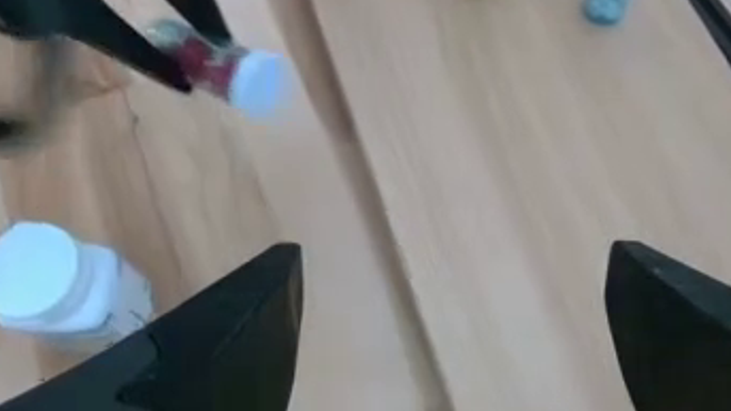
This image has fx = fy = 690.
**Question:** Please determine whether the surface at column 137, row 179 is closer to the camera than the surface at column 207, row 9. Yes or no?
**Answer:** No

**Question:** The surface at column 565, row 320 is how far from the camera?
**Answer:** 30.3 centimeters

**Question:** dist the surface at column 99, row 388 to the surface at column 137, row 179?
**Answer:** 33.9 centimeters

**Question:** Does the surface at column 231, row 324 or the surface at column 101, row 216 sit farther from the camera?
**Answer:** The surface at column 101, row 216

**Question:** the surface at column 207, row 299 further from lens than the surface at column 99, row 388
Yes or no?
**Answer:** Yes

